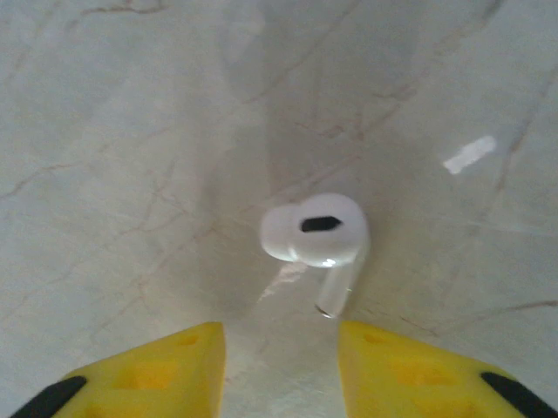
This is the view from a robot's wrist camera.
camera range to the earbud at [314, 231]: 7.2 cm
the earbud at [314, 231]–pixel [294, 374] distance: 5.5 cm
lens-to-pixel [156, 323] distance: 10.2 cm
3D dist pixel [47, 206] to pixel [205, 158]: 4.7 cm
pixel [294, 374] camera range: 10.3 cm
how much farther pixel [47, 206] is than pixel [300, 54]: 2.5 cm
3D dist pixel [300, 54] to pixel [316, 245]: 3.8 cm
pixel [316, 245] camera range: 7.2 cm
